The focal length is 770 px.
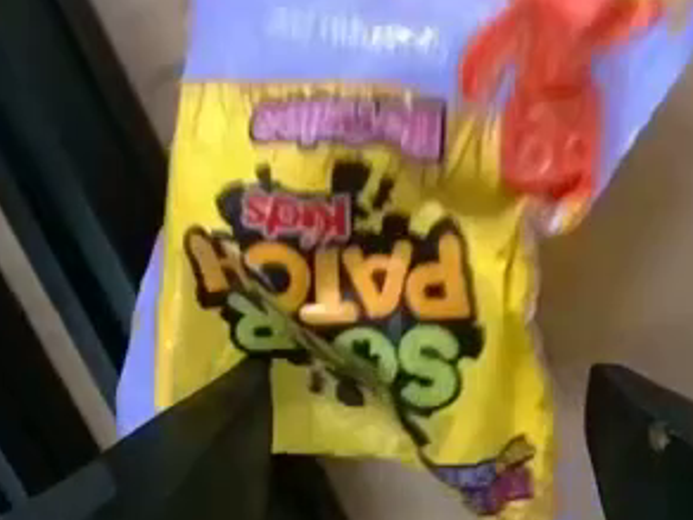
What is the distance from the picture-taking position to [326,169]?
0.088 m

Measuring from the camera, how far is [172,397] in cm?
10.2

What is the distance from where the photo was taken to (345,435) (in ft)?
0.344

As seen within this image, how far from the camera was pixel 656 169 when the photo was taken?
9.7 cm

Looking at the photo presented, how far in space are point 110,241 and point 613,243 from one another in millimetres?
79

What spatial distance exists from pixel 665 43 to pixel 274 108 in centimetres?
4.3

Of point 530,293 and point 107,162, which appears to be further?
point 107,162

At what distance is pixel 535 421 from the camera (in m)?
0.093

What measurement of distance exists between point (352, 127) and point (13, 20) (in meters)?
0.068

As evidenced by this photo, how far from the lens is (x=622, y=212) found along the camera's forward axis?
10.1cm

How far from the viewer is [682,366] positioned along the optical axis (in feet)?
0.344

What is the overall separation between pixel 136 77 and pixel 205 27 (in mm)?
36

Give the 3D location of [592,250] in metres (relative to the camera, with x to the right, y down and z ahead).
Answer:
(0.034, -0.001, 0.104)

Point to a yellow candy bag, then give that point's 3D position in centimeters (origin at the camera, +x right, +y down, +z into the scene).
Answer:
(568, 51), at (2.3, -2.2, 8.0)

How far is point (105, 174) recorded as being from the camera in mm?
128

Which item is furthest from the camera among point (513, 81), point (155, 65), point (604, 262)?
point (155, 65)

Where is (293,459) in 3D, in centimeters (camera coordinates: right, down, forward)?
(-0.9, 3.5, 13.6)

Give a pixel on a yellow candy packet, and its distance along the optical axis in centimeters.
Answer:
(388,264), 8.9 centimeters

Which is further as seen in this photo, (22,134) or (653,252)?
(22,134)
